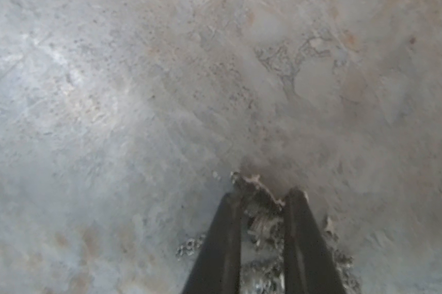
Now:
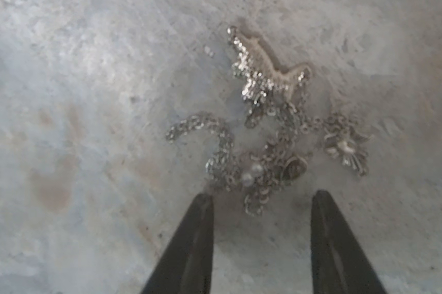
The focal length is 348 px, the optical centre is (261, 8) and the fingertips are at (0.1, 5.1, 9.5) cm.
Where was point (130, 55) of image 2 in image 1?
[144, 181]
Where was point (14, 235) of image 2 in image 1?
out of view
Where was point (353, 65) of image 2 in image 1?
[347, 185]
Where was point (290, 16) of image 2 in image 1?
[291, 143]
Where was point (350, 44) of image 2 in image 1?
[344, 166]
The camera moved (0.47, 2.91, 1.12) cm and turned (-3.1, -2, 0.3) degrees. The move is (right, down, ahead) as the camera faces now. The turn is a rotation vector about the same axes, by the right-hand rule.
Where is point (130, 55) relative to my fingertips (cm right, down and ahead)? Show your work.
Same point in image 1: (144, 181)
Lens distortion: small, but non-square pixels can throw off triangulation
Depth ≈ 9.0 cm
Right of the camera = (x − centre x) × depth / focal length = (130 − 261) × 9.0 / 348 = -3.4 cm
Down from the camera = (y − centre y) × depth / focal length = (55 − 8) × 9.0 / 348 = 1.2 cm
Offset = (right, down, depth) − fingertips = (-3.4, 1.2, 9.0) − (0.1, 5.1, 9.5) = (-3.5, -3.9, -0.5) cm
Is that point where the fingertips would close? no
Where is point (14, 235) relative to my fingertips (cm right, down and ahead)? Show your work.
Same point in image 1: out of view, so can't triangulate
Depth ≈ 9.8 cm
Right of the camera ≈ -6.9 cm
Down from the camera ≈ 6.0 cm
Offset = (right, down, depth) − fingertips = (-6.9, 6.0, 9.8) − (0.1, 5.1, 9.5) = (-7.0, 0.9, 0.3) cm
Is that point where the fingertips would close? no
